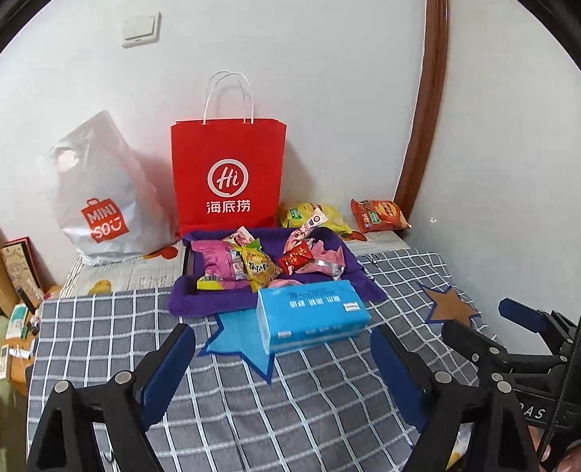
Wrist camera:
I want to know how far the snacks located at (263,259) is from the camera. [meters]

0.421 meters.

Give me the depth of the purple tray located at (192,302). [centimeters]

34.5 centimeters.

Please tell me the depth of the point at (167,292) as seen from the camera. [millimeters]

385 millimeters.

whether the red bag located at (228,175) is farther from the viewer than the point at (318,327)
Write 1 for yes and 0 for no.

1

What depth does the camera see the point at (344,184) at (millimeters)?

722 millimeters.

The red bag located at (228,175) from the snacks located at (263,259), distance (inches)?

7.6 inches.

